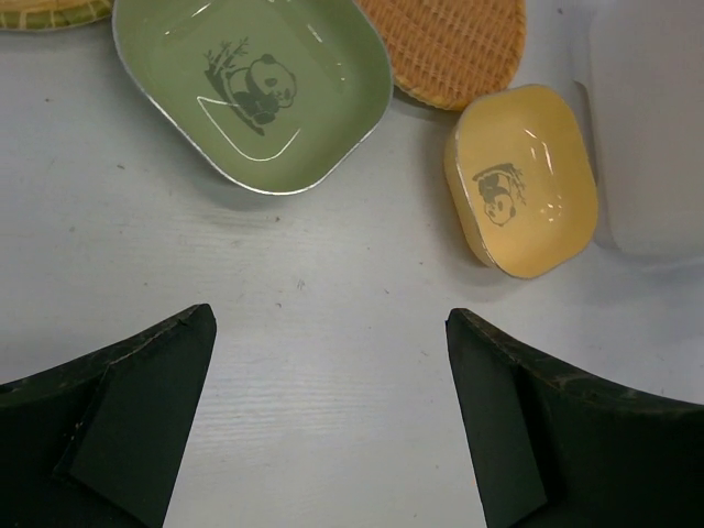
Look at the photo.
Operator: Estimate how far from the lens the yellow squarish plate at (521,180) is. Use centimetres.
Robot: 37.5
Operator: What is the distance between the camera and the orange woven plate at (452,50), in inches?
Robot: 13.2
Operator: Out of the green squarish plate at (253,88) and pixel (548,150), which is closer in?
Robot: green squarish plate at (253,88)
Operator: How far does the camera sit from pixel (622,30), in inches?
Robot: 14.3
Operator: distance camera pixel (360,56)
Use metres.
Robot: 0.288
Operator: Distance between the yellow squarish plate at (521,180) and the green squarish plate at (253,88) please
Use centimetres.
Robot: 23.8
